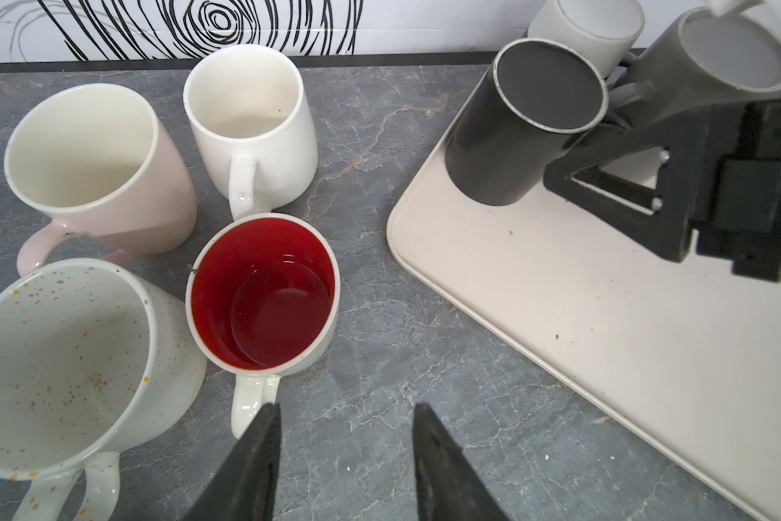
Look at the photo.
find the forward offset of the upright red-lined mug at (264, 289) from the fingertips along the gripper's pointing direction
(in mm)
150 millimetres.
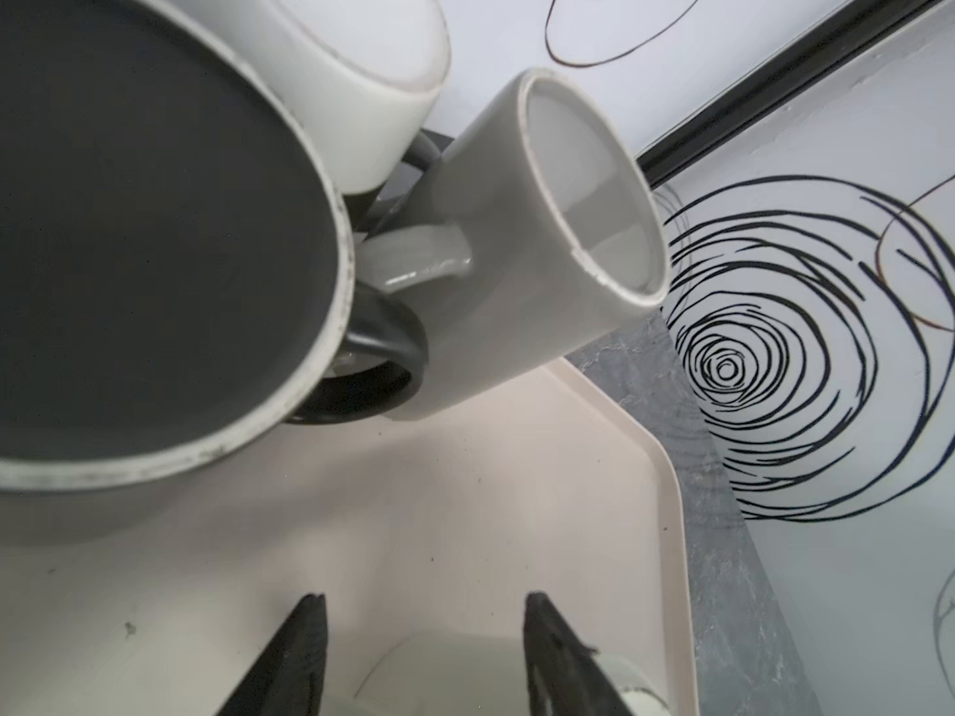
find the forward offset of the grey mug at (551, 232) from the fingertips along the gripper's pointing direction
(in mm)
49 millimetres.
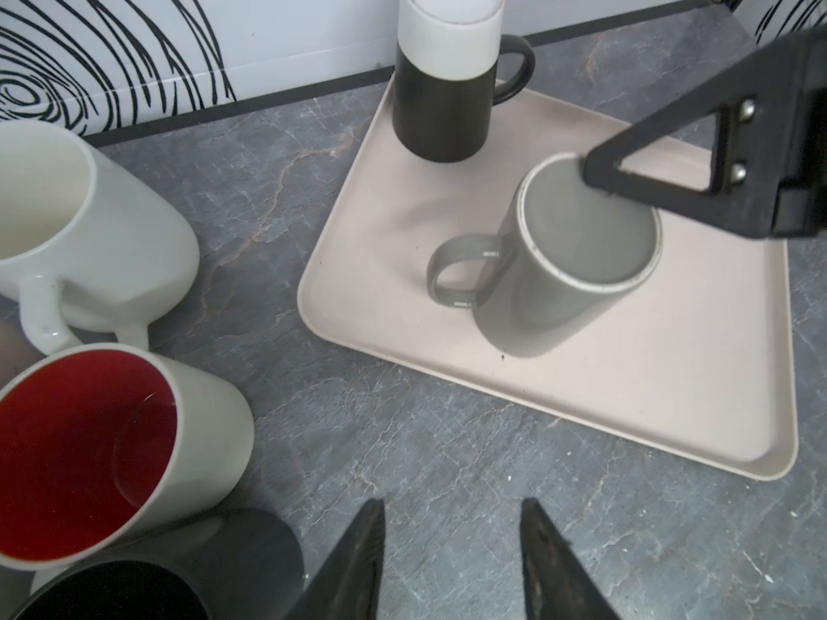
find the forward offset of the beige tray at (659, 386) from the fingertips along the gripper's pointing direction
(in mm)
154 millimetres.
